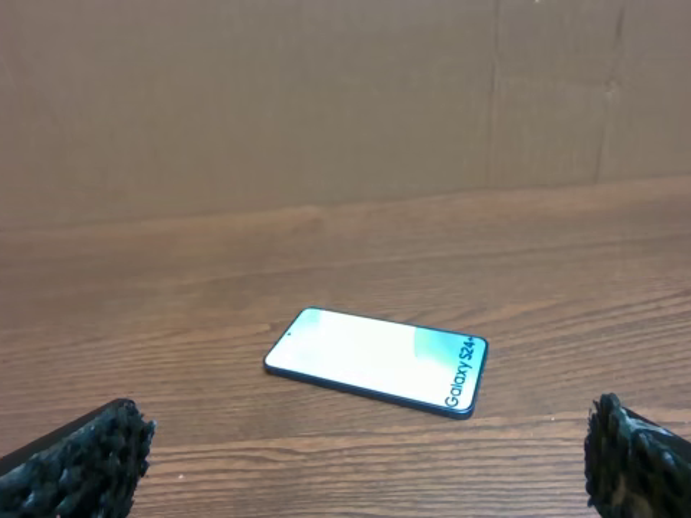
Along the viewing direction, how far away is point (272, 216)?
0.609 m
Given point (203, 71) and point (370, 415), return the one closer to the camera.
Point (370, 415)
Next, the distance between point (370, 415) and point (526, 373).
0.115 m
Can you tell how far point (523, 377) is from the camera?
0.324 m
